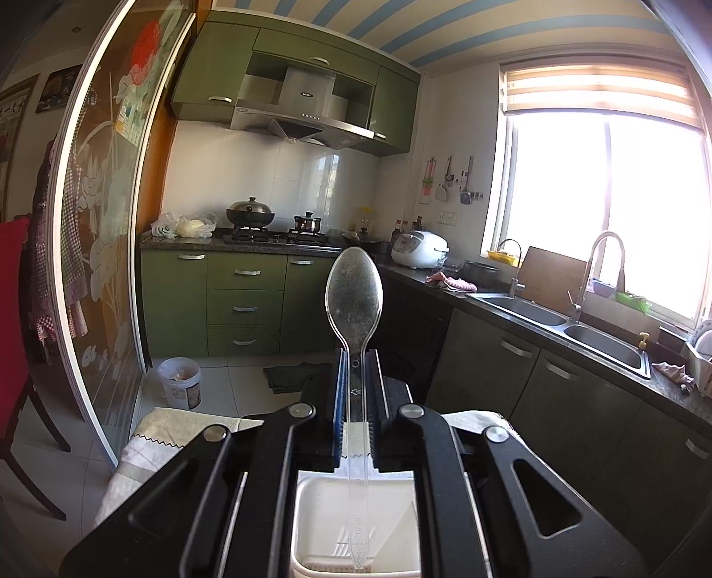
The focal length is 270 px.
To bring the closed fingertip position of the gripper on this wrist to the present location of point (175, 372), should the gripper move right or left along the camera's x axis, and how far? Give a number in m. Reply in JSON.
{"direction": "left", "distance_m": 0.938}

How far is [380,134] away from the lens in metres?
1.752

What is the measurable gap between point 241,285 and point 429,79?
7.095ft

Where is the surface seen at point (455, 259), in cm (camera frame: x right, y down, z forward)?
(61.8, -19.4, 158.0)

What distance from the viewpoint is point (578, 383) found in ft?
1.840

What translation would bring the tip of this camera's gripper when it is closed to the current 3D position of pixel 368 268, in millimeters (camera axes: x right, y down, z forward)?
(8, -47, 11)

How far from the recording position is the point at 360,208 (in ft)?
7.546

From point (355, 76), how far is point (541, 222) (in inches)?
62.74

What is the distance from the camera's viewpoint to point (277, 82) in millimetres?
1608

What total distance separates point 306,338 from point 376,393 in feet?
5.815

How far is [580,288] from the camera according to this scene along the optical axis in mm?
917

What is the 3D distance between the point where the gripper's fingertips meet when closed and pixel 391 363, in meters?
1.290

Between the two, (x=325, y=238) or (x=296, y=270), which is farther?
(x=325, y=238)

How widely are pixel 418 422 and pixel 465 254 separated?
67.51 inches

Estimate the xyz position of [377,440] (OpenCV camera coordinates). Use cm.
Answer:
(0.7, 4.5, 7.3)

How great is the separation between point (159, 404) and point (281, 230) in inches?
58.57

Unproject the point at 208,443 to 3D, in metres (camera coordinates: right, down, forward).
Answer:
(-0.041, 0.043, 0.060)

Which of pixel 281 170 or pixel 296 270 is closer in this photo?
pixel 296 270

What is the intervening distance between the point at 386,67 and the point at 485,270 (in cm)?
170.5

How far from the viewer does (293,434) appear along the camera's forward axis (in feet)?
0.228

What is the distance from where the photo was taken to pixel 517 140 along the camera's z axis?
1.333m

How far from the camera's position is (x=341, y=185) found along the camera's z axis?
2166 millimetres

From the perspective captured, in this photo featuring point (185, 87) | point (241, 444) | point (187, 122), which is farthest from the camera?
point (187, 122)

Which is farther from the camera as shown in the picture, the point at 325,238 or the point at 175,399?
the point at 325,238

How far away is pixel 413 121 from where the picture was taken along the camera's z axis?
1862mm

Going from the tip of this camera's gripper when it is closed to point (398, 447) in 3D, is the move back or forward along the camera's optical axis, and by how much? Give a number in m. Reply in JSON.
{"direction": "back", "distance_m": 0.060}

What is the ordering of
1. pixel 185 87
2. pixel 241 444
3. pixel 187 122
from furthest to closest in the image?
pixel 187 122 > pixel 185 87 > pixel 241 444
